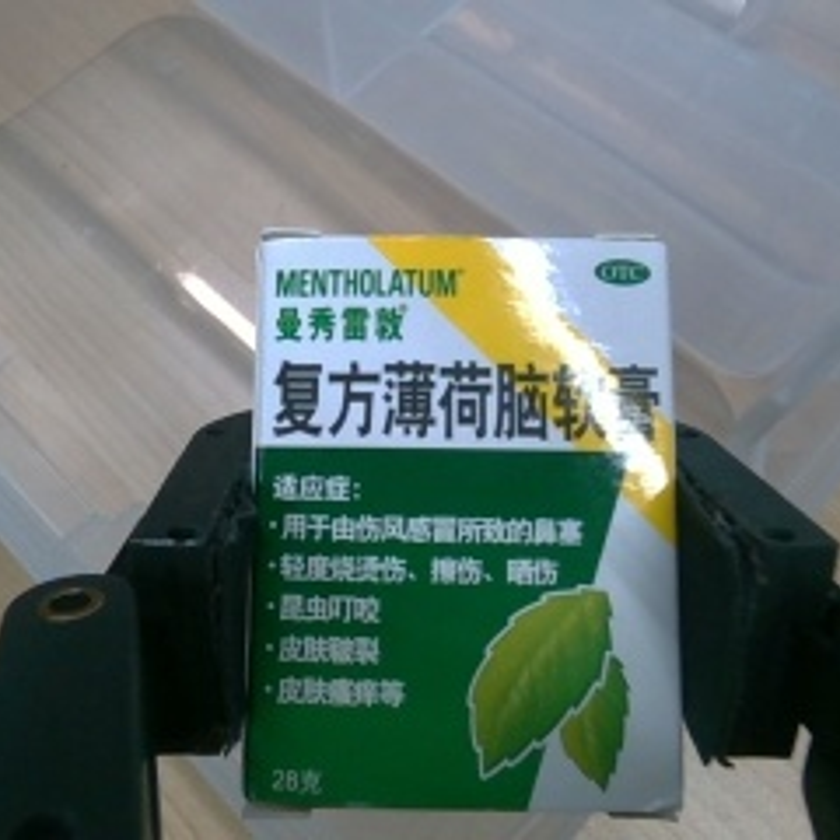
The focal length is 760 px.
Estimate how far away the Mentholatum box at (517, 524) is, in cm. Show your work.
True span ≈ 4.5 cm
Edge pixels: (259, 521), (672, 526)
Span in the image = √((672 − 259)² + (526 − 521)²) = 413 px
Depth = focal length × true span / span in the image = 760 × 4.5 / 413 = 8.3 cm
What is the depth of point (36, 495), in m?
0.26
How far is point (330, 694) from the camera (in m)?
0.08
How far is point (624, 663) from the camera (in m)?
0.08
